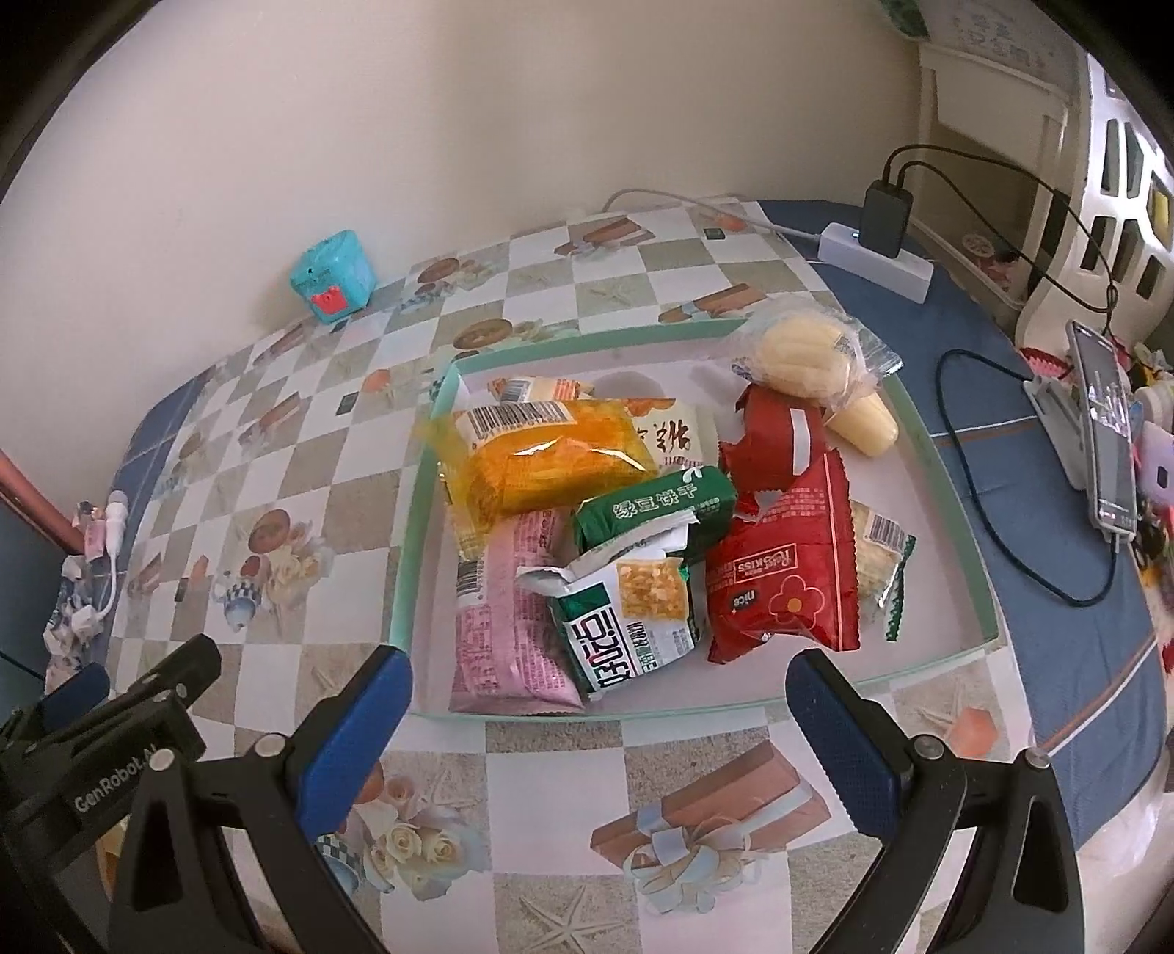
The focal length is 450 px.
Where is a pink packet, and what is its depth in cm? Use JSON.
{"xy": [511, 671], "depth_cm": 17.8}
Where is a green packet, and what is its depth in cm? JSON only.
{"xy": [621, 607], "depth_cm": 16.7}
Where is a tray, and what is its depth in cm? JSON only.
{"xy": [952, 617], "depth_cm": 17.9}
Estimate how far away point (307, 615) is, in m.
0.250
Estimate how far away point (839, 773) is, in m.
0.073
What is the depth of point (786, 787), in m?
0.162
